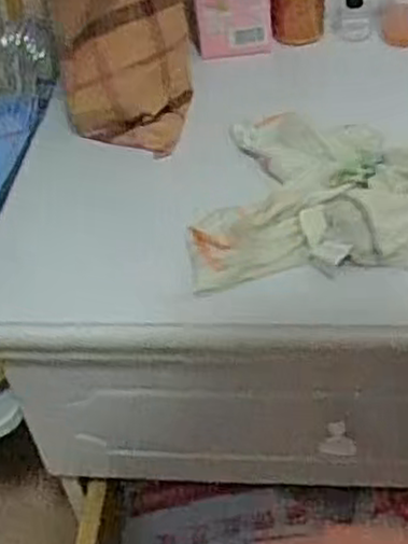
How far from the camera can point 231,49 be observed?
2.351 ft

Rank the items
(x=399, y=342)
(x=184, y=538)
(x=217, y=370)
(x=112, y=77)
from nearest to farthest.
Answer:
(x=399, y=342) < (x=217, y=370) < (x=112, y=77) < (x=184, y=538)

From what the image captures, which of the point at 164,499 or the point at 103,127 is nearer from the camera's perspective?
the point at 103,127

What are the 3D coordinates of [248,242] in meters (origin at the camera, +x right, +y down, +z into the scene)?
(0.030, -0.020, 0.529)

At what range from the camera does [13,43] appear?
59.6 centimetres

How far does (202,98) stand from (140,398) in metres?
0.32

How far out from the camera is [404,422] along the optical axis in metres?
0.57

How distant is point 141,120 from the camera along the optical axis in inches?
24.89

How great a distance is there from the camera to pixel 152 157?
2.062 ft

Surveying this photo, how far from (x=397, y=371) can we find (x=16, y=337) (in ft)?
0.81

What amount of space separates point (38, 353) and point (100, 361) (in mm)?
41

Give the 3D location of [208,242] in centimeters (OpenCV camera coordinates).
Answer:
(0.3, -2.0, 53.4)

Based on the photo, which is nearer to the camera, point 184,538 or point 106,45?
point 106,45

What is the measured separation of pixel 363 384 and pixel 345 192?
130 millimetres

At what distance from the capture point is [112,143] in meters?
0.63

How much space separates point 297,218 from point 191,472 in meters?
0.24

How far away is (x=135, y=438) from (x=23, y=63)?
301 mm

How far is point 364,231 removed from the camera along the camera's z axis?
0.52m

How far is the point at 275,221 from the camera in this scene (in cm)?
53.5

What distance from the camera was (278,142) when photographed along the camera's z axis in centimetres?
59.7

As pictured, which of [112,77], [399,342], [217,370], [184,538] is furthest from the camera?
[184,538]

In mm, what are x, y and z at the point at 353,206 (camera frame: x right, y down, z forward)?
(100, -44, 521)

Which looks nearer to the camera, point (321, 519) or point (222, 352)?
point (222, 352)
